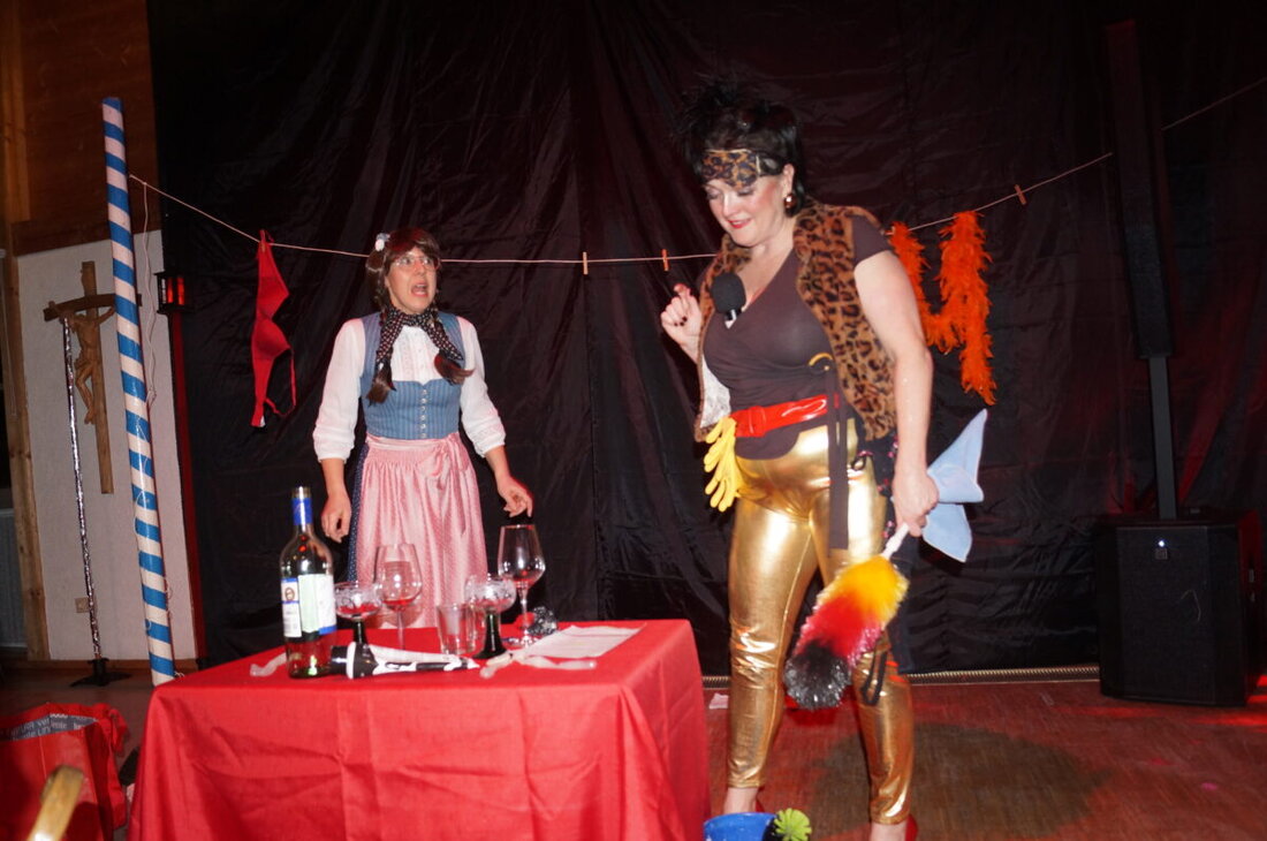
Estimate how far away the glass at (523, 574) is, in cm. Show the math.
Edges: (522, 522), (522, 642)
Actual span ≈ 20.4 cm
Span in the image = 642 − 522 = 120 px
Focal length ≈ 950 px
Depth = focal length × actual span ÷ span in the image = 950 × 20.4 ÷ 120 = 161.5 cm
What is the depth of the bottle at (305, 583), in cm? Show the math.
Edges: (300, 487), (312, 677)
Actual span ≈ 30.5 cm
Span in the image = √((312 − 300)² + (677 − 487)²) = 190 px
Depth = focal length × actual span ÷ span in the image = 950 × 30.5 ÷ 190 = 152.5 cm
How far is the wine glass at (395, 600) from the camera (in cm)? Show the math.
Edges: (383, 545), (403, 648)
Actual span ≈ 17.6 cm
Span in the image = √((403 − 383)² + (648 − 545)²) = 105 px
Depth = focal length × actual span ÷ span in the image = 950 × 17.6 ÷ 105 = 159.2 cm
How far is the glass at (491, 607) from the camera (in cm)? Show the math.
Edges: (487, 575), (502, 654)
Actual span ≈ 13.0 cm
Span in the image = √((502 − 487)² + (654 − 575)²) = 80 px
Depth = focal length × actual span ÷ span in the image = 950 × 13.0 ÷ 80 = 154.4 cm
